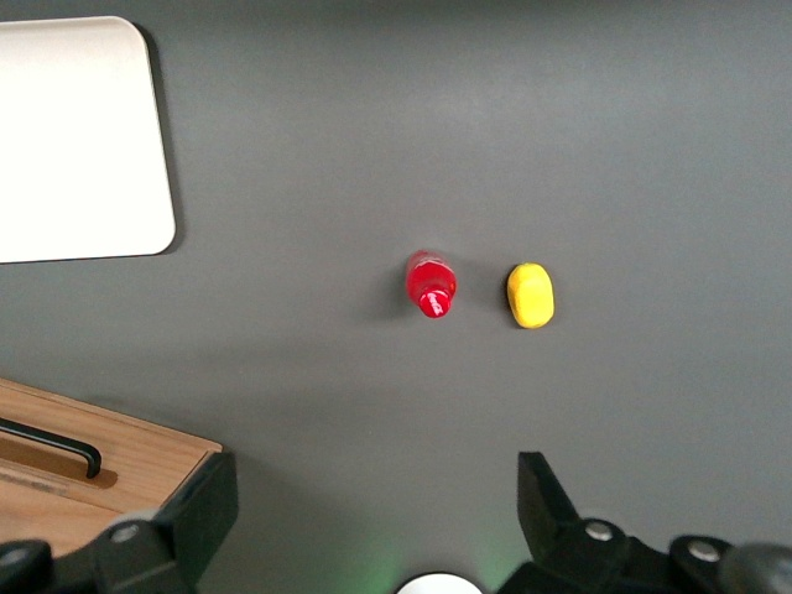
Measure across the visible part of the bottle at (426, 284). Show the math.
Actual span ≈ 5.0 cm
Opposite edges: (406, 284), (456, 284)
Span in pixels = 456 − 406 = 50 px
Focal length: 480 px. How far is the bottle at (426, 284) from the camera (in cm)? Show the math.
Depth = focal length × actual span ÷ span in pixels = 480 × 5.0 ÷ 50 = 48.0 cm
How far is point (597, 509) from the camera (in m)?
0.679
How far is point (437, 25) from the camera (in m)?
0.540
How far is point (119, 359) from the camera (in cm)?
62.6
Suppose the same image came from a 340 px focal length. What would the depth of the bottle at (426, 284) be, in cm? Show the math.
Depth = focal length × actual span ÷ span in pixels = 340 × 5.0 ÷ 50 = 34.0 cm
